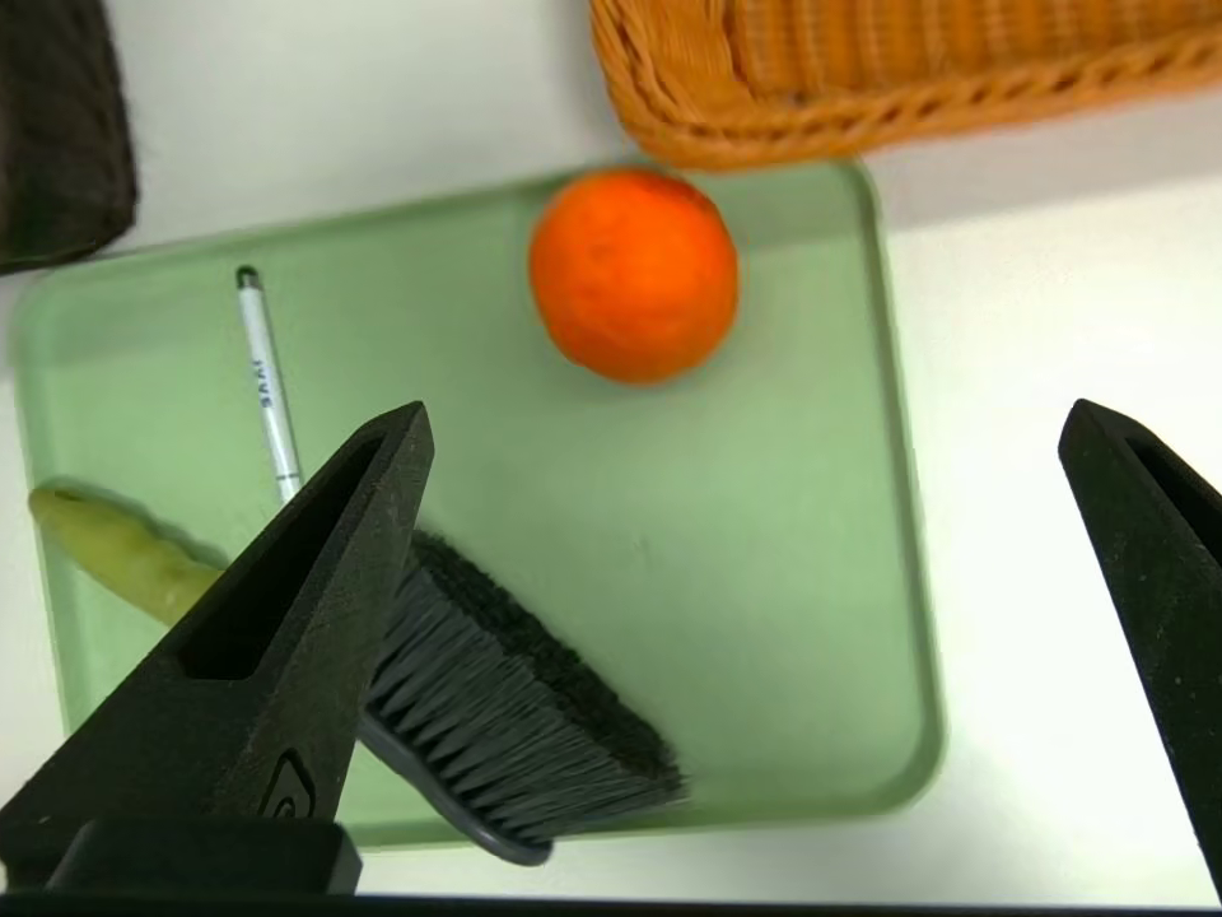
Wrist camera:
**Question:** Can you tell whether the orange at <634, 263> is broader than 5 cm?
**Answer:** yes

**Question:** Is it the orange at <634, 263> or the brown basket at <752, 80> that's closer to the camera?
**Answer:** orange

